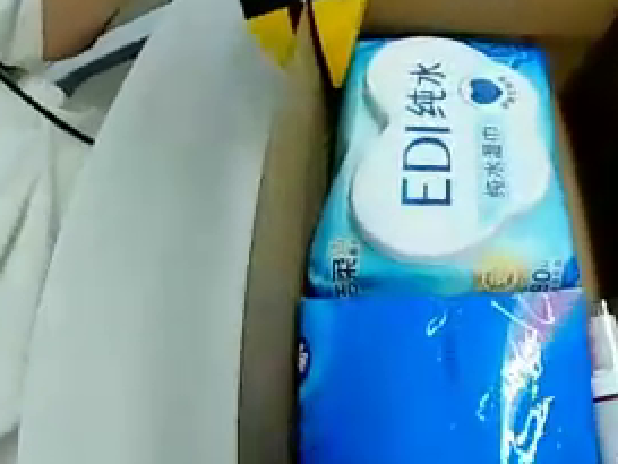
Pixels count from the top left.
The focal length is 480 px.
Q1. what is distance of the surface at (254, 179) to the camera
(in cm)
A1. Depth: 26.5 cm.

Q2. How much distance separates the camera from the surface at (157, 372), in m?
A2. It's roughly 0.223 m from the lens.

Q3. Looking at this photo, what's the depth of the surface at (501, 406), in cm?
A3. Roughly 12.7 cm from the viewpoint.

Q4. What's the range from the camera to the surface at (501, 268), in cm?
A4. 15.4 cm from the camera.

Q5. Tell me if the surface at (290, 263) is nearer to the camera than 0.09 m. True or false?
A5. False.

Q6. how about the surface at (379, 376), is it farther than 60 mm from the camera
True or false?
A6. True.

